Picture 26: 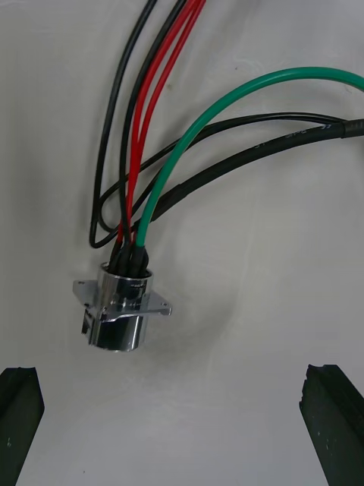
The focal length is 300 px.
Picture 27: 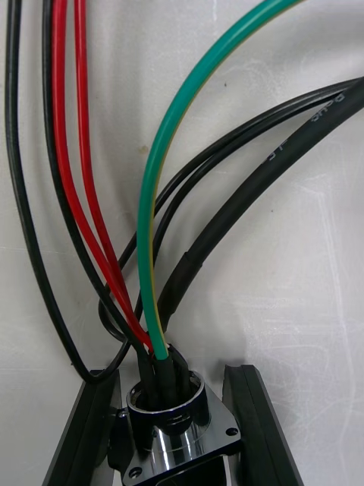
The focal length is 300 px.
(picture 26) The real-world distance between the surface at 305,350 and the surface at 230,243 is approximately 79 millimetres.
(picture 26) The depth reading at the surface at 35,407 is 97 millimetres.
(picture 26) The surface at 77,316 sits 135 millimetres from the camera.
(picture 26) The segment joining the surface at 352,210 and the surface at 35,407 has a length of 139 millimetres.
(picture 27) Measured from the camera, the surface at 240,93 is 79 millimetres away.
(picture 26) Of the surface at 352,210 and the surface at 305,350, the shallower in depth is the surface at 352,210.
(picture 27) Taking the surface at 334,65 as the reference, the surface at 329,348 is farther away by 27 millimetres.
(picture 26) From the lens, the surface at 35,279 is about 126 millimetres away.
